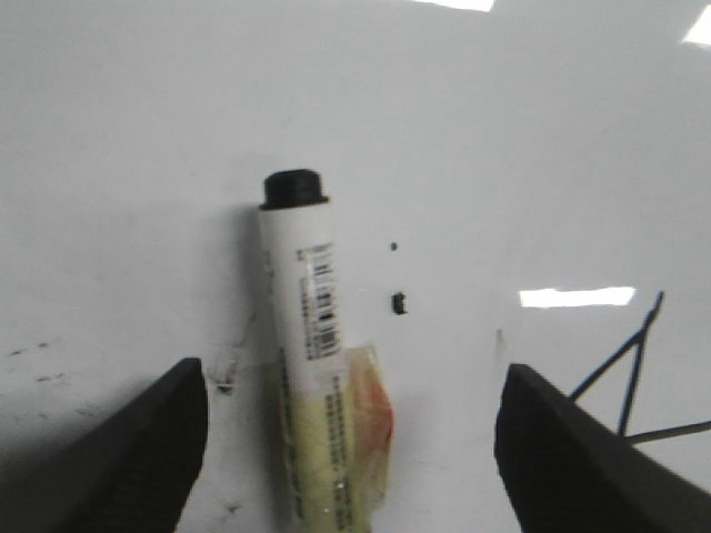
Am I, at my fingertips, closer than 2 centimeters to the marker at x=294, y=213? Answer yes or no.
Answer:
No.
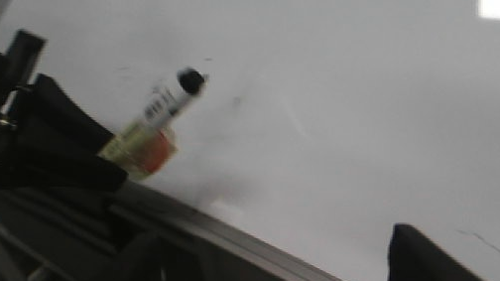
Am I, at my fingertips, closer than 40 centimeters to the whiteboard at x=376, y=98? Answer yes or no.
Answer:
Yes.
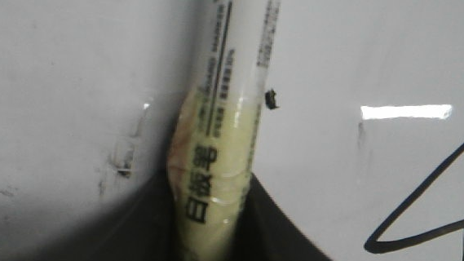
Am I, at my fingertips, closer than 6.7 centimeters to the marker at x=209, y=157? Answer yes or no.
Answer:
Yes.
